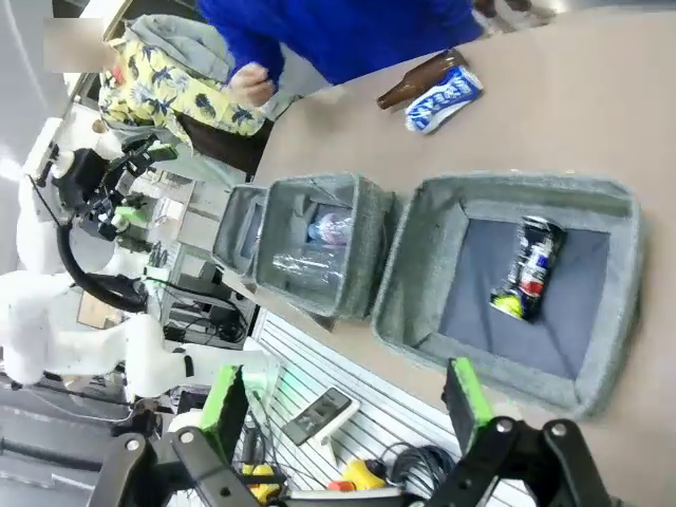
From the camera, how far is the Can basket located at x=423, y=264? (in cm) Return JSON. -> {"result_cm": 51.0}
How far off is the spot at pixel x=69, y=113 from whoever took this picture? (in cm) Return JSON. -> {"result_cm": 430.8}
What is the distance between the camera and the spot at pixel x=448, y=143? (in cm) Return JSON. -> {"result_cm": 57.0}
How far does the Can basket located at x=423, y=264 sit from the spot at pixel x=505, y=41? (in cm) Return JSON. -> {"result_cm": 40.4}
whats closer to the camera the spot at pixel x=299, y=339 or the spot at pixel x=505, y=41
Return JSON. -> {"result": "spot at pixel x=505, y=41"}
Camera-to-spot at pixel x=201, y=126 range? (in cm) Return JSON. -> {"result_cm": 118.6}
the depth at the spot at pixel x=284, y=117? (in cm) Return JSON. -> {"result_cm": 112.3}
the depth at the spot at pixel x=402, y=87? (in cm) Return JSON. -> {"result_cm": 62.8}
